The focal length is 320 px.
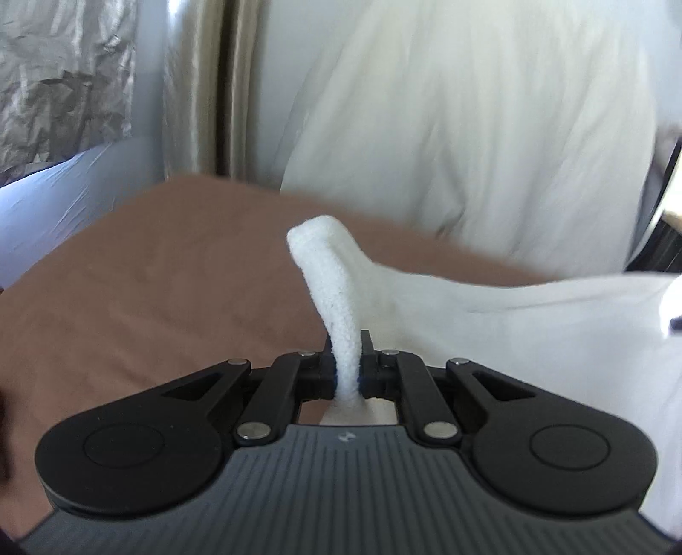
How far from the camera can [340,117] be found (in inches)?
23.29

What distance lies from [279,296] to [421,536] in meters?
0.29

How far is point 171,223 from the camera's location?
1.226ft

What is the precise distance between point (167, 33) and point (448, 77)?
685 mm

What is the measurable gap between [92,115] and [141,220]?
17.77 inches

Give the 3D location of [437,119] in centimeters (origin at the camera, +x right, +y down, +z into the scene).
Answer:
(16.5, -27.0, 51.6)

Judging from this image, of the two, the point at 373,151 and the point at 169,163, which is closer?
the point at 373,151

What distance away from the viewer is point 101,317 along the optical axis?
242 millimetres

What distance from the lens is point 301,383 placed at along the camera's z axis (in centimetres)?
9.6

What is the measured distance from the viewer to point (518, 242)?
1.791ft

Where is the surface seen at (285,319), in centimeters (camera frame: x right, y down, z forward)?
(-5.4, 4.5, 29.1)

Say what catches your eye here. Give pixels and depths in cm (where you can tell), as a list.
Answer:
- beige curtain (200,86): 65.3 cm
- white fleecy garment (533,325)
- brown bed cover (149,290): 28.2 cm

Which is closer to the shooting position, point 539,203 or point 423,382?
point 423,382

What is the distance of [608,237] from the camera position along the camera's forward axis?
517 millimetres

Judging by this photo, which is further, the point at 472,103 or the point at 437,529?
the point at 472,103

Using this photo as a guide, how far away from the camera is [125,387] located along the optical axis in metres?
0.20

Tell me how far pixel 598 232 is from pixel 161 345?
2.479ft

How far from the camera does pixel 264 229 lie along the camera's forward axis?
15.56 inches
